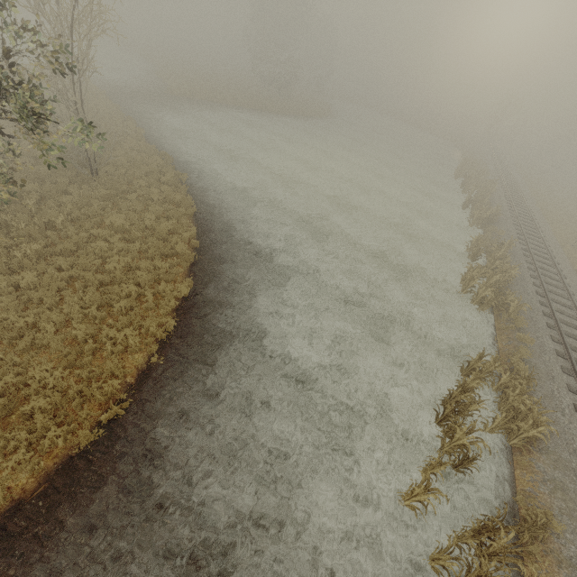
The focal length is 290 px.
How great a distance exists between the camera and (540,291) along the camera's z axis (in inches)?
651

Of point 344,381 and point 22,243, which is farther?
point 22,243

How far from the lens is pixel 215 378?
361 inches

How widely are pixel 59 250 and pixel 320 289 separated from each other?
35.0 feet

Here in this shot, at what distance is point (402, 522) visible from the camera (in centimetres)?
753

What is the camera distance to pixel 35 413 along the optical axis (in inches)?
283

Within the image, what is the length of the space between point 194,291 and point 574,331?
1829 cm

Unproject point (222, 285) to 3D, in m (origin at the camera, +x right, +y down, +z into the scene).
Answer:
(-2.82, -0.13, 12.27)

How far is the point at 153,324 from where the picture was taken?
9789 millimetres

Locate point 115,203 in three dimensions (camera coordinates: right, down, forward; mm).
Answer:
(-8799, -4342, 14703)

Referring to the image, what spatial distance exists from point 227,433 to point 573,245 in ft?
103

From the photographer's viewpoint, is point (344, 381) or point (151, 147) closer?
point (344, 381)

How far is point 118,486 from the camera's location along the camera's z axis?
21.9 feet

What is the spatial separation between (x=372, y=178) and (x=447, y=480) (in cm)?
2556

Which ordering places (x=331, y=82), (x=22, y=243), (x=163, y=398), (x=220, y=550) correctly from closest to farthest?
1. (x=220, y=550)
2. (x=163, y=398)
3. (x=22, y=243)
4. (x=331, y=82)

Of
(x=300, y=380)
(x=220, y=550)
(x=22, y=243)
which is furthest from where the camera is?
(x=22, y=243)

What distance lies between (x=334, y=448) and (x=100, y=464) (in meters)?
6.07

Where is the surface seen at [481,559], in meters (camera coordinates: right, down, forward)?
(4.07, 5.70, 6.07)

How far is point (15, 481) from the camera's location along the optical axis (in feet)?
20.6

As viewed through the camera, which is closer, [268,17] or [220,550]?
[220,550]
